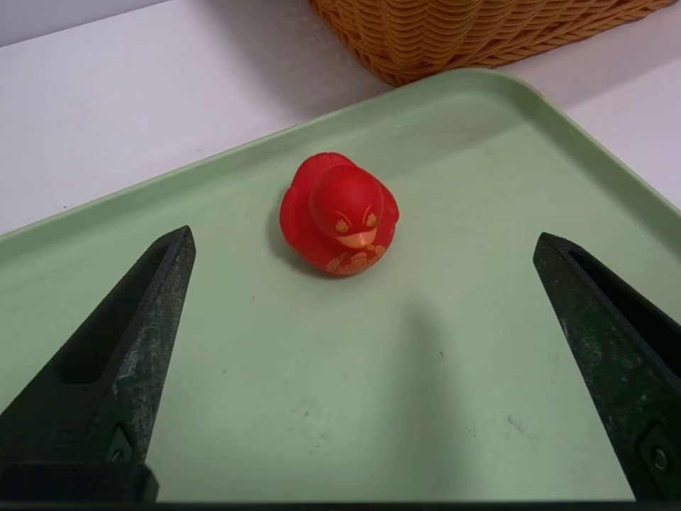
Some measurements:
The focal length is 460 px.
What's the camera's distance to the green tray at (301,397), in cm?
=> 15.9 cm
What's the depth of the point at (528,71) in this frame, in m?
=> 0.266 m
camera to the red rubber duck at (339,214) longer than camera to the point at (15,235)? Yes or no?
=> no
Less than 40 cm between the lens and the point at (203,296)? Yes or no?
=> yes
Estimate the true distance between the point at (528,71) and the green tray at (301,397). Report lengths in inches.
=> 8.9 in
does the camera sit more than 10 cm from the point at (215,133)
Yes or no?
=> yes
